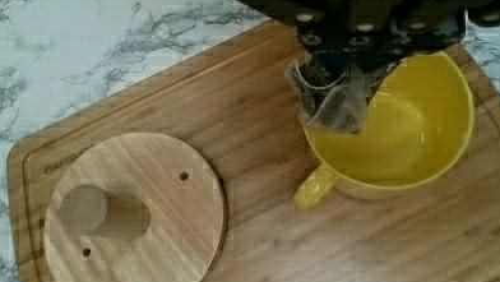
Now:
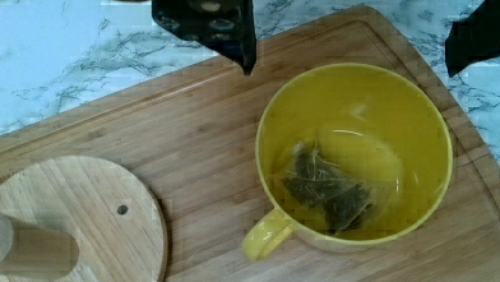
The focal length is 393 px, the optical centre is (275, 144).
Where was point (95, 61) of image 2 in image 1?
[133, 44]
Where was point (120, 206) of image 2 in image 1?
[181, 173]
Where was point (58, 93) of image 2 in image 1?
[103, 77]
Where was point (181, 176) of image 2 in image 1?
[228, 144]
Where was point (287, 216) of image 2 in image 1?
[334, 170]
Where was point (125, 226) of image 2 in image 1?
[188, 190]
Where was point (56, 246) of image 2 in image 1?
[136, 210]
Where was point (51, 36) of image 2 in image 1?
[89, 23]
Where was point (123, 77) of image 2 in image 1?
[162, 57]
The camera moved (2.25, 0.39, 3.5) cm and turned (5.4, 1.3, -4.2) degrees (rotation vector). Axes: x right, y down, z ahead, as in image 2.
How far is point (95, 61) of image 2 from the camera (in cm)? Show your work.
Same point in image 1: (133, 44)
Lens distortion: small
Without the rotation = (133, 44) rotated by (-5.4, -1.3, 4.2) degrees = (132, 72)
Disparity in x = 132 - 95 = 37 px
Pixels from centre = 132 - 275 = -143 px
Depth = (focal length * move right - pixels from centre * move ahead) / disparity = (393 * 2.25 - (-143) * 3.5) / 37 = (884.25 - (-500.5)) / 37 = 1384.75 / 37 = 37.4 cm
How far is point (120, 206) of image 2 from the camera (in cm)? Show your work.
Same point in image 1: (181, 173)
Lens distortion: small
Without the rotation = (181, 173) rotated by (-5.4, -1.3, 4.2) degrees = (167, 203)
Disparity in x = 167 - 120 = 47 px
Pixels from centre = 167 - 275 = -108 px
Depth = (focal length * move right - pixels from centre * move ahead) / disparity = (393 * 2.25 - (-108) * 3.5) / 47 = (884.25 - (-378)) / 47 = 1262.25 / 47 = 26.9 cm
